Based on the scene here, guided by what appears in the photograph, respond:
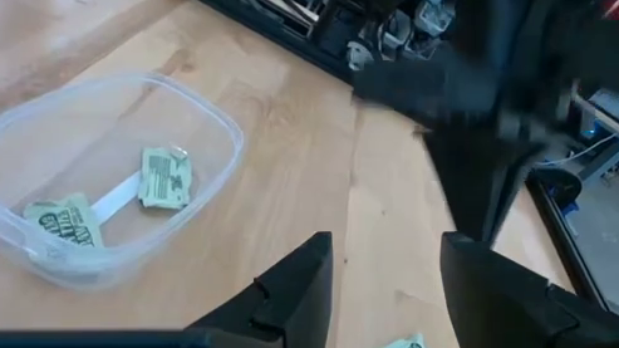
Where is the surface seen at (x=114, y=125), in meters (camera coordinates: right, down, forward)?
(-0.135, -0.034, 0.297)

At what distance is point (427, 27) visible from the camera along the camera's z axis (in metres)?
1.918

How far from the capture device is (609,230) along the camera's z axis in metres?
2.918

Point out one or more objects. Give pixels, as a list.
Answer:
- clear bin (212,126)

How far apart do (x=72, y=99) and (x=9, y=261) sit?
0.131 meters

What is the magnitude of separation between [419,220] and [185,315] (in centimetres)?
24.3

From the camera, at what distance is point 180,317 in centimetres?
22.1

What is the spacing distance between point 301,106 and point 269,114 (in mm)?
52

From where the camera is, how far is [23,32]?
0.323 m

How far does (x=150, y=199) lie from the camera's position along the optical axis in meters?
0.260

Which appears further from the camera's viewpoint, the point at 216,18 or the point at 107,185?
the point at 216,18

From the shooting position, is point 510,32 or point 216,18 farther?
point 216,18

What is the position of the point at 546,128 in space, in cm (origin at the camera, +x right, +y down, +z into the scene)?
(11.8, -2.2, 19.2)

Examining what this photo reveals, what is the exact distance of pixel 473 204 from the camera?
21.6cm

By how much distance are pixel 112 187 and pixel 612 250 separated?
3350mm

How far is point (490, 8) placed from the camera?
7.14 inches

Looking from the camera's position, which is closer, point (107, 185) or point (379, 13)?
point (107, 185)

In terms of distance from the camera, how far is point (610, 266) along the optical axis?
8.137ft
